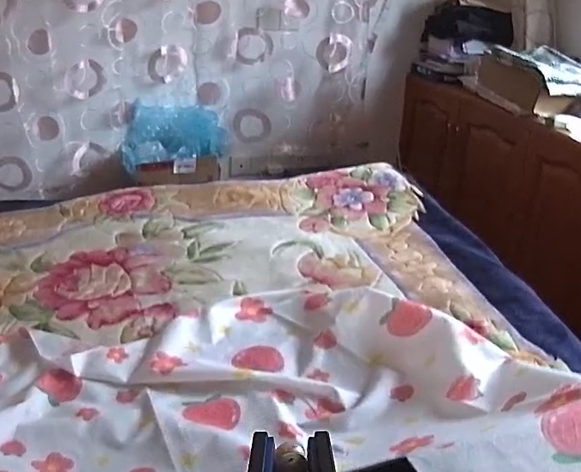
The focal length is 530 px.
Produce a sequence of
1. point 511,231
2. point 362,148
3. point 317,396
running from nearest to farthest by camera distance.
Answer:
point 317,396
point 511,231
point 362,148

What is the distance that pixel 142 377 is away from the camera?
2.392ft

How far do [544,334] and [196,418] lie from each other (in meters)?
0.663

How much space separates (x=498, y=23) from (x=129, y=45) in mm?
1424

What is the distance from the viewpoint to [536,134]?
5.091 ft

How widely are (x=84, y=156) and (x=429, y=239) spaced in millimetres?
1330

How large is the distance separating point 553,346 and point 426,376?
13.80 inches

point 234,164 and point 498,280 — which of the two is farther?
point 234,164

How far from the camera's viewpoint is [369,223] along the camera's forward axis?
1.271m

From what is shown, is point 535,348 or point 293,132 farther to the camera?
point 293,132

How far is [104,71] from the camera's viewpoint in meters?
1.794

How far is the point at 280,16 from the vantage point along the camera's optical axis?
190.1 cm

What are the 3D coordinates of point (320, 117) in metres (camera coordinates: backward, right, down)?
(-2.110, 0.119, -0.483)

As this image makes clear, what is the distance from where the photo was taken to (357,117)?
2.178m

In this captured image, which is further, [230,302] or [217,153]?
[217,153]

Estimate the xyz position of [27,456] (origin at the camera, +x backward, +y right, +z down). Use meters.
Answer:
(-0.567, -0.335, 0.267)

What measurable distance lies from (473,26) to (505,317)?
1.415 metres

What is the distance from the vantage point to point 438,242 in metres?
1.196

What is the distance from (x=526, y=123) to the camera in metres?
1.585

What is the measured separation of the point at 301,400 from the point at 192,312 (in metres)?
0.267

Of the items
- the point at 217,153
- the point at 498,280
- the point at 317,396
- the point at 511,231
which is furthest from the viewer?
the point at 217,153

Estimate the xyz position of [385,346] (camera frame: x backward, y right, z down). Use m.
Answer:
(-0.779, 0.144, 0.164)

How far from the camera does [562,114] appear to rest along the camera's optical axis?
1.556 m
